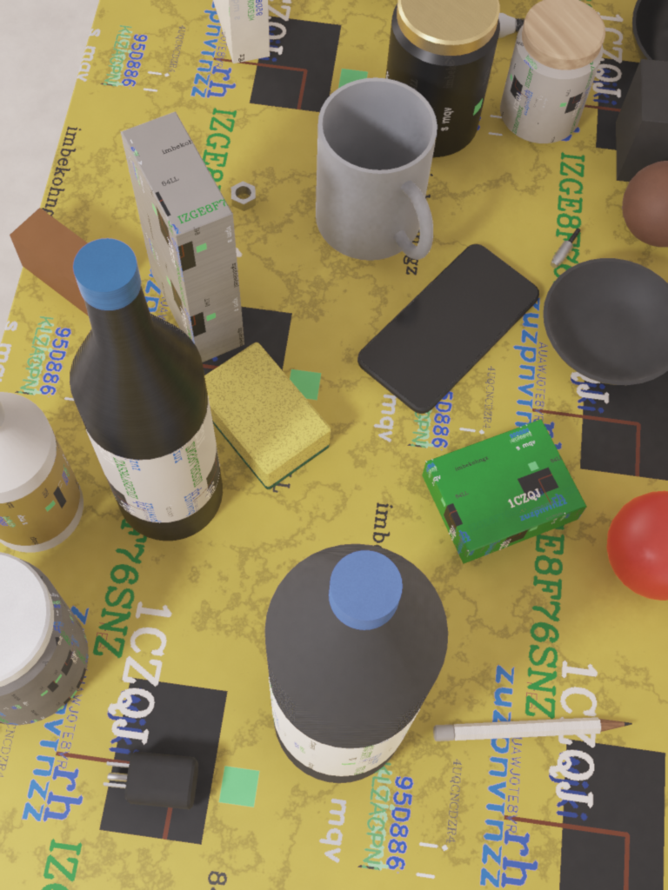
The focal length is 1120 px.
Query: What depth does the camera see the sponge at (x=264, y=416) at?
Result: 79.6 cm
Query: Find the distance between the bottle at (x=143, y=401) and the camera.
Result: 60.6 cm
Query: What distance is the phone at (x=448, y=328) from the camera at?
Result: 85.9 cm
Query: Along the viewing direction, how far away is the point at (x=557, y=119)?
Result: 90.8 cm
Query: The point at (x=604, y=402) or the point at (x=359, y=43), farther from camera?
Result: The point at (x=359, y=43)
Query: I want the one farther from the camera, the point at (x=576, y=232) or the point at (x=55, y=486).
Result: The point at (x=576, y=232)
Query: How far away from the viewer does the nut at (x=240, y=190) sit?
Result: 90.8 cm
